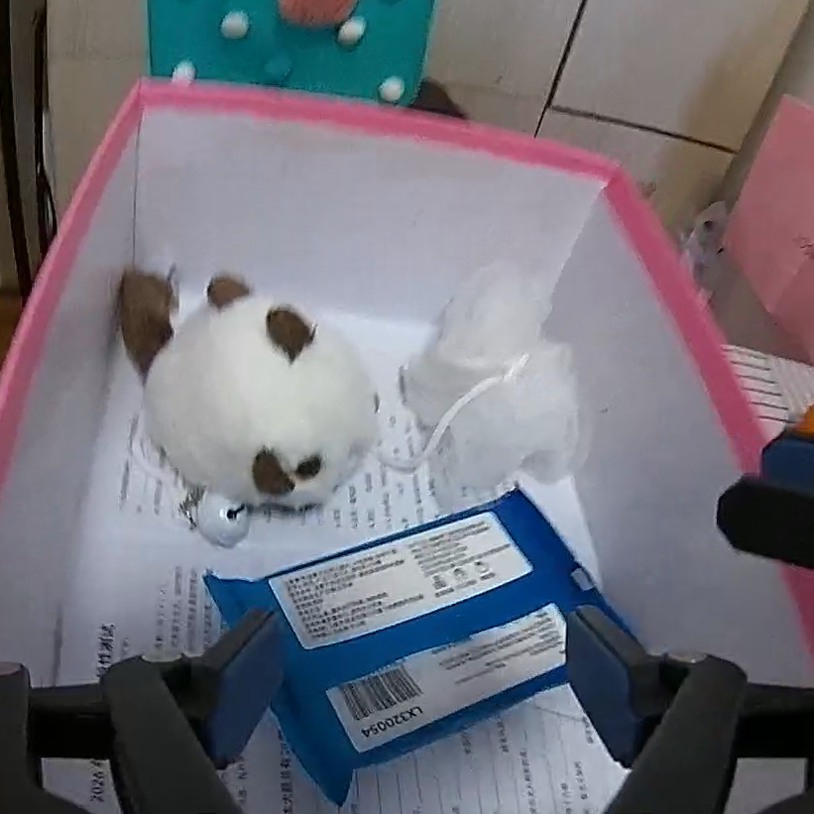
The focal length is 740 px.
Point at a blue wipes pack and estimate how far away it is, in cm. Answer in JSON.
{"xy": [415, 635], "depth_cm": 23.3}
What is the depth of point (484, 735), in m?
0.23
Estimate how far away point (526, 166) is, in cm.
29.0
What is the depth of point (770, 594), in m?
0.19
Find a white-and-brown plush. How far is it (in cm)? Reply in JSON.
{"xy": [261, 403], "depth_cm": 22.3}
